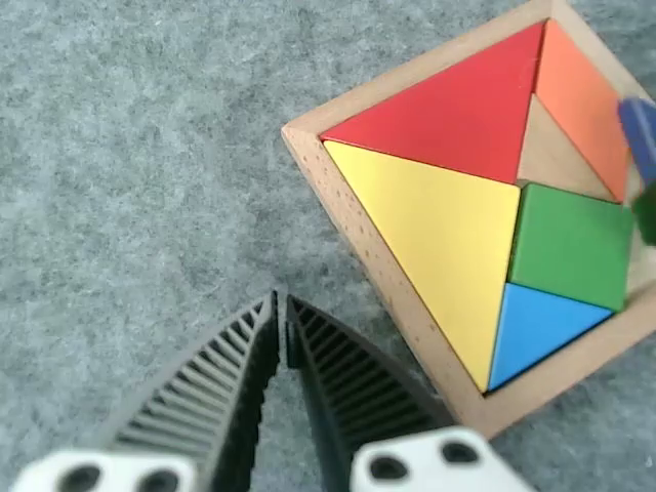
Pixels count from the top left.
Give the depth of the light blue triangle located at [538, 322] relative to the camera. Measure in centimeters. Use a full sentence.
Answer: The distance between the lens and the light blue triangle located at [538, 322] is 14.5 cm.
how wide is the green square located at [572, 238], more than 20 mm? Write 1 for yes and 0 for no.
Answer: 1
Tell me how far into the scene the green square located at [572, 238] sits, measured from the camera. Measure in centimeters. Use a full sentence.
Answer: The green square located at [572, 238] lies at roughly 15.0 cm from the camera.
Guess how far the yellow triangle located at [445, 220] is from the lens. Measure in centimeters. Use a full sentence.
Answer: The depth of the yellow triangle located at [445, 220] is 15.3 cm.
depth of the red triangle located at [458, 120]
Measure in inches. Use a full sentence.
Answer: The red triangle located at [458, 120] has a depth from the camera of 6.4 in.
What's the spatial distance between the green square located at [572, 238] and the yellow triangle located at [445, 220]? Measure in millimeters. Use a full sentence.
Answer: The real-world distance between the green square located at [572, 238] and the yellow triangle located at [445, 220] is approximately 41 mm.
